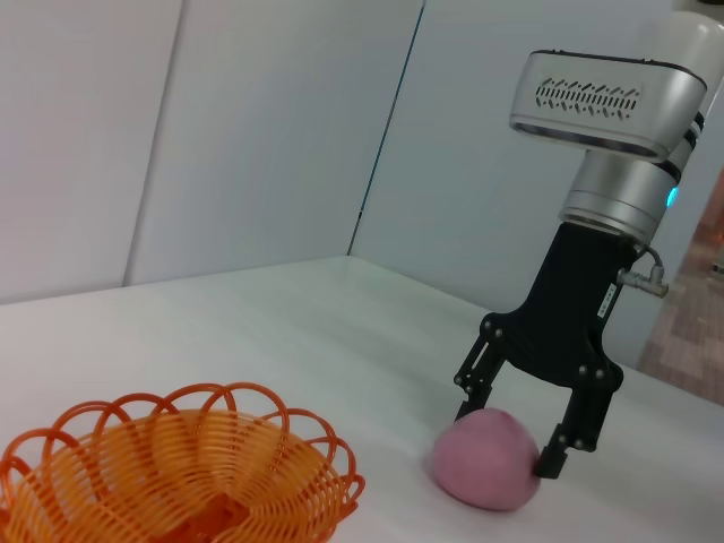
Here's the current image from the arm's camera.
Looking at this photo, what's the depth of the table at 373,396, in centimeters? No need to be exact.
It's roughly 51 cm from the lens.
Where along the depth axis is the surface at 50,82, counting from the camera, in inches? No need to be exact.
Somewhere near 18 in.
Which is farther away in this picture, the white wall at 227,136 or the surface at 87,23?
The white wall at 227,136 is the more distant one.
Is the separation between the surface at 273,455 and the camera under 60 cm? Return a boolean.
True
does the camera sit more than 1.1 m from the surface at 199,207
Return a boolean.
False
